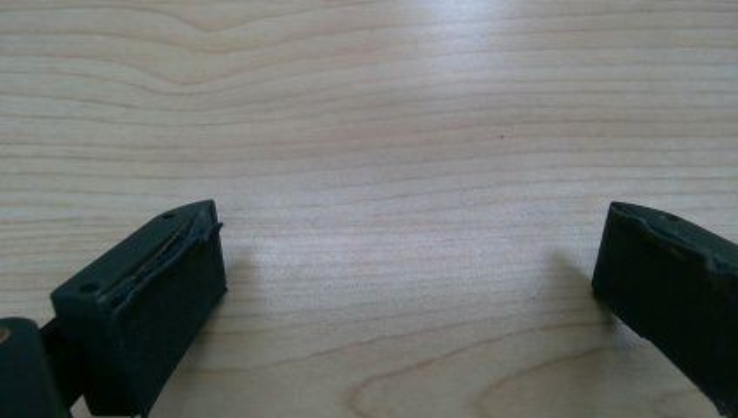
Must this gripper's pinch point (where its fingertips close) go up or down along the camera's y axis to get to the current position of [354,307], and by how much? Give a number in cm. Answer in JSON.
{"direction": "down", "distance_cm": 2.3}

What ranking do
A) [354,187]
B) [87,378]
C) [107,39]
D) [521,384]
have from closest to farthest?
[87,378], [521,384], [354,187], [107,39]

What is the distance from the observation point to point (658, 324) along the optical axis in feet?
0.229

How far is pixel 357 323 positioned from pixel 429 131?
0.197ft

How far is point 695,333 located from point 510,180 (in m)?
0.056

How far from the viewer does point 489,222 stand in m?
0.104

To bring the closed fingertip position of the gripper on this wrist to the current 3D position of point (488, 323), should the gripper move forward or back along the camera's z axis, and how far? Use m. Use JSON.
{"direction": "back", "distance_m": 0.018}

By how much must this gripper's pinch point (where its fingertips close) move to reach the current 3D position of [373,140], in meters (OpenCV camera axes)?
(-0.009, -0.023, 0.003)

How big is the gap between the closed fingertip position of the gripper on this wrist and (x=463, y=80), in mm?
50

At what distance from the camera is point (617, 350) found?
0.091m

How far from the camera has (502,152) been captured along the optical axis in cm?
11.2

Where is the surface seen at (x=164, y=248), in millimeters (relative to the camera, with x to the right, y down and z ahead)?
(-36, 7, 67)

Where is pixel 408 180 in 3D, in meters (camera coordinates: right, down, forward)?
(0.011, -0.008, 0.109)

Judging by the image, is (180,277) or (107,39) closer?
(180,277)

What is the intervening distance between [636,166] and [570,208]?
0.026 meters

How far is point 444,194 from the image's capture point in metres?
0.107

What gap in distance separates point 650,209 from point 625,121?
0.054 m

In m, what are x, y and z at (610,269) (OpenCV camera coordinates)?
(0.051, 0.013, 0.079)

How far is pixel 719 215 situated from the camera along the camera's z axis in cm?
10.4

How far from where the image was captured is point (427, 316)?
9.4cm

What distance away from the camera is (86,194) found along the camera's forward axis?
108mm

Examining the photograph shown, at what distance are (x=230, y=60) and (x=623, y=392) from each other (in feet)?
0.481

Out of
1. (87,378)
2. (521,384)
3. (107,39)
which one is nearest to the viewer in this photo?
(87,378)

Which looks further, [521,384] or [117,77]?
[117,77]

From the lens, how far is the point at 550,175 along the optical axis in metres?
0.109

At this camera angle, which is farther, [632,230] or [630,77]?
[630,77]

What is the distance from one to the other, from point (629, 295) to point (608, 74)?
0.083m
